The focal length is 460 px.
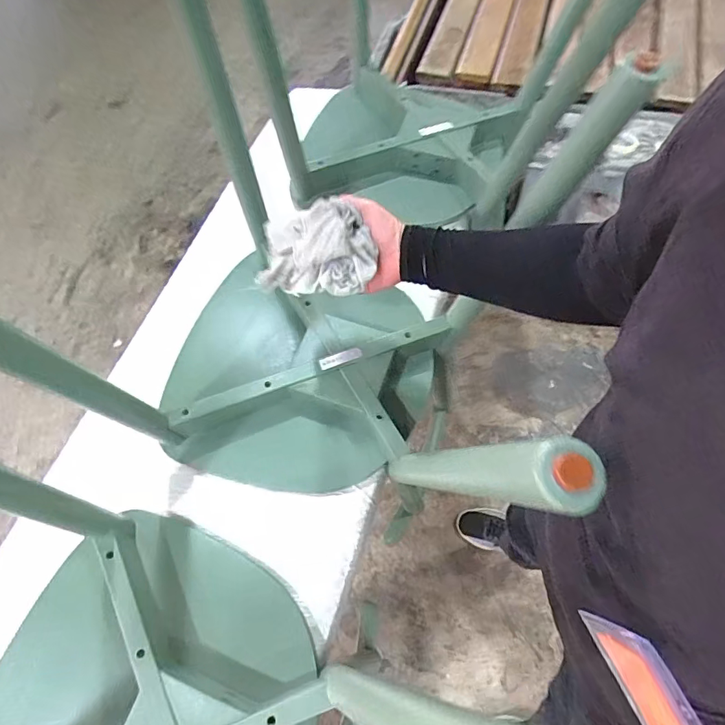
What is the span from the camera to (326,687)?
509mm

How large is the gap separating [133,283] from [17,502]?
5.043ft

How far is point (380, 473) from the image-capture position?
691 mm

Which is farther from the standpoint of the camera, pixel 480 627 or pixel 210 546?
pixel 480 627

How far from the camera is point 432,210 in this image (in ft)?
2.927

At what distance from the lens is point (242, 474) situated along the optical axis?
2.296 ft

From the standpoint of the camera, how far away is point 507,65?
1.268 metres

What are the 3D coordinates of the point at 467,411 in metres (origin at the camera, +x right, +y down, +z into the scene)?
(0.330, 0.153, 1.434)

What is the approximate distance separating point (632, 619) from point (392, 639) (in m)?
1.119

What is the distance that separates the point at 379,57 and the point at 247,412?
8.184 ft

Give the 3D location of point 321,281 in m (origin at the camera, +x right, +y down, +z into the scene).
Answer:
(-0.048, -0.093, 0.530)

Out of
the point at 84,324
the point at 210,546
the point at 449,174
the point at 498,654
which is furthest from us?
the point at 84,324

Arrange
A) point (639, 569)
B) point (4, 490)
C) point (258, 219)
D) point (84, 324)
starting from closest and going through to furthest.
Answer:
1. point (639, 569)
2. point (4, 490)
3. point (258, 219)
4. point (84, 324)

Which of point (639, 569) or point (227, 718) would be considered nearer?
point (639, 569)

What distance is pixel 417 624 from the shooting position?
1.193 meters

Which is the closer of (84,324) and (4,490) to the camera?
(4,490)

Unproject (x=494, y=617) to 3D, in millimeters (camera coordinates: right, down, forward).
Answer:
(342, 657, 1180)

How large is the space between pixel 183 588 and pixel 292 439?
0.804 ft

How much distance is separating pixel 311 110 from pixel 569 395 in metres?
1.081

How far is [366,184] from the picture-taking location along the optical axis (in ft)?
2.949

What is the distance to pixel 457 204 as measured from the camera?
0.886m

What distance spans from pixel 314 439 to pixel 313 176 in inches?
19.40

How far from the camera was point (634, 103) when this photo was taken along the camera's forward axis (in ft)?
1.358
